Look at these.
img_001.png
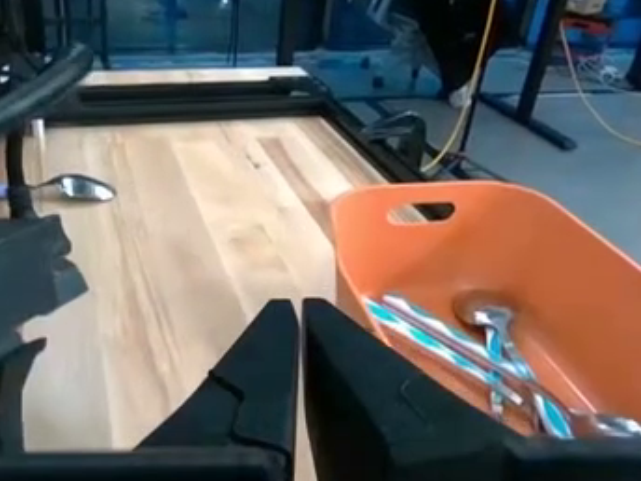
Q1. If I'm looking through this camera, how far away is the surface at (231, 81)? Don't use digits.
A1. Seventy-five centimetres

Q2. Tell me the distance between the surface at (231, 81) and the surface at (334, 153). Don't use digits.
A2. Twenty-one centimetres

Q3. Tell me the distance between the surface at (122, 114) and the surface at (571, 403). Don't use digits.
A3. Forty-nine centimetres

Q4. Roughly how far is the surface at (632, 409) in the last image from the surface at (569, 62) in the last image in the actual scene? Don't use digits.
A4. Three hundred eighty-six centimetres

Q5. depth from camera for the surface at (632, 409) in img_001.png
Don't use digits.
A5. Thirty-four centimetres

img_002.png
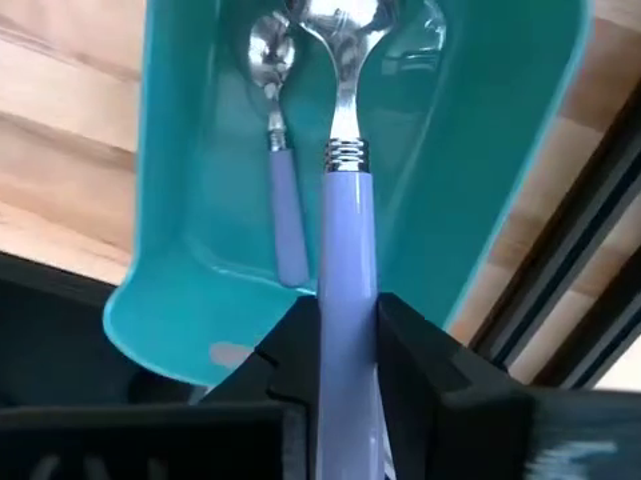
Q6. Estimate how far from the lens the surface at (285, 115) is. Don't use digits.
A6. Twenty-two centimetres

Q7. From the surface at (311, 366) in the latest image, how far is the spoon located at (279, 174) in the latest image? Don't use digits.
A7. Seventeen centimetres

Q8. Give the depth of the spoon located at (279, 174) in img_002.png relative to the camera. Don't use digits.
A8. Twenty-three centimetres

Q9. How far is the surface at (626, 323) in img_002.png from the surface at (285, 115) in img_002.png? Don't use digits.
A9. Twenty-four centimetres

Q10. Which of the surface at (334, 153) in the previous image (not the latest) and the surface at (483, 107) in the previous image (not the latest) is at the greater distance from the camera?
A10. The surface at (483, 107) in the previous image (not the latest)

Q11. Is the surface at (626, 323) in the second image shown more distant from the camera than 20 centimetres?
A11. Yes

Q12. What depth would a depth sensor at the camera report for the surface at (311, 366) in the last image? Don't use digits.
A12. Seven centimetres

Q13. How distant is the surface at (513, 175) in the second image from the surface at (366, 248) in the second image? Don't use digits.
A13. Eight centimetres

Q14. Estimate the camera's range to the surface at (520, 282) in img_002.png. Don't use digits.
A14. Twenty-seven centimetres

